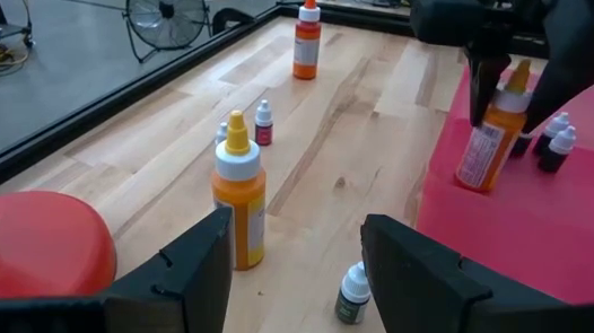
Input: From the wrist cam's point of view, where is the red-orange bottle located at (308, 12) relative to the gripper's aim, horizontally and vertically?
Options: 4.1cm to the right; 7.5cm down | 4.1cm to the right; 7.5cm up | 4.1cm to the left; 7.5cm down | 4.1cm to the left; 7.5cm up
Output: 4.1cm to the right; 7.5cm up
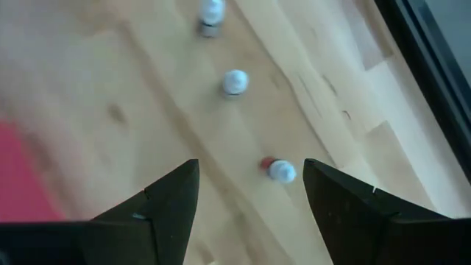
Input: From the wrist cam's point of view, where is the small white-capped bottle located at (236, 76) relative to the gripper's aim, horizontally and vertically?
Options: 1.0cm to the left; 3.1cm down | 1.0cm to the left; 3.1cm up
Output: 1.0cm to the left; 3.1cm up
